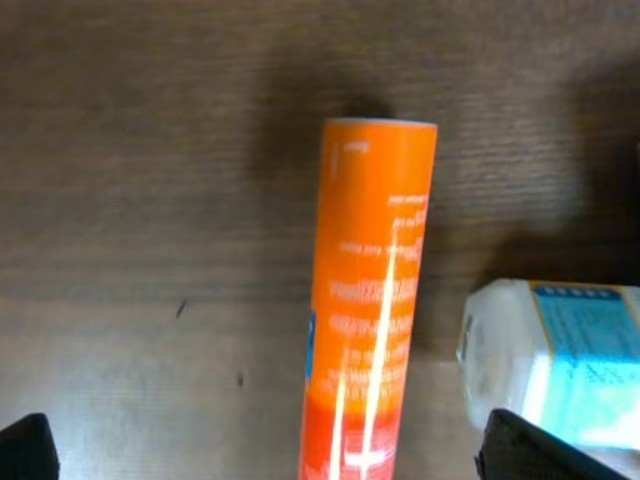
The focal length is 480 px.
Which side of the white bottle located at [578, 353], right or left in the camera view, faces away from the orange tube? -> right
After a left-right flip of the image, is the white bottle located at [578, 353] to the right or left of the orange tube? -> left
